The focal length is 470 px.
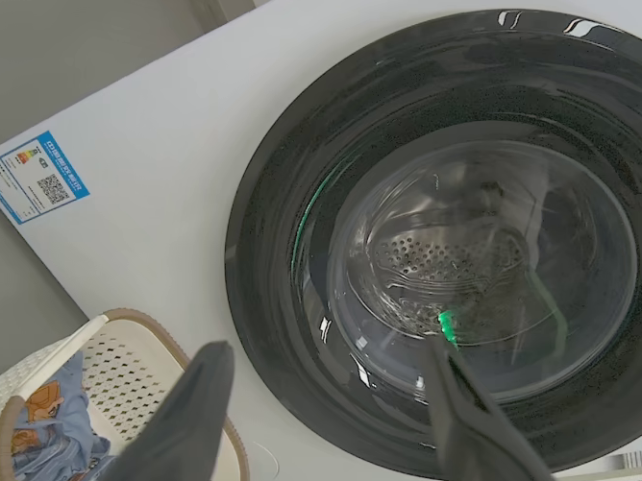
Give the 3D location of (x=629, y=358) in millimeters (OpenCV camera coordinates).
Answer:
(291, 112, 424)

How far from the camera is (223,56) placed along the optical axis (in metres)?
0.38

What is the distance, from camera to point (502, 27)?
315 millimetres

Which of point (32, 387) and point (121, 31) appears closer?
point (32, 387)

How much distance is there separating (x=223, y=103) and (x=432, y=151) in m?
0.18

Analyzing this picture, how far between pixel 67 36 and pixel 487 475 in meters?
0.79

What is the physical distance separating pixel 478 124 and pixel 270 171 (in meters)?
0.17

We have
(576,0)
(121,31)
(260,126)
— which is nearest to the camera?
(576,0)

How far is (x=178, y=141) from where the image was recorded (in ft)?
1.36

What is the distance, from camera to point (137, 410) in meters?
0.53

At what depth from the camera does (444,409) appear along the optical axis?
83mm

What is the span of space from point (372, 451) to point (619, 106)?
0.41 meters

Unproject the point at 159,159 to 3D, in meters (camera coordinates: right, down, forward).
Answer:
(-0.142, -0.070, 0.425)

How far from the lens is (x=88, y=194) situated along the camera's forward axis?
0.46 m

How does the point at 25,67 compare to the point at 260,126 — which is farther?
the point at 25,67

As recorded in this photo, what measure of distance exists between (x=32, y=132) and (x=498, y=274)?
461mm

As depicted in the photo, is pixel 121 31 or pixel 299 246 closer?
pixel 299 246

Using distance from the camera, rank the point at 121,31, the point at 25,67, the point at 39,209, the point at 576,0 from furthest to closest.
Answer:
the point at 121,31 → the point at 25,67 → the point at 39,209 → the point at 576,0

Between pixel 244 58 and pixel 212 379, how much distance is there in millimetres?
332

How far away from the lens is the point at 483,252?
46.4 centimetres

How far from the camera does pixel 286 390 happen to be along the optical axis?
48.7 centimetres

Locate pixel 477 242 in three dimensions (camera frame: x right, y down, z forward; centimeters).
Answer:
(15.4, 0.3, 46.2)

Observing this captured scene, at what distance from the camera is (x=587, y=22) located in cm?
30.5
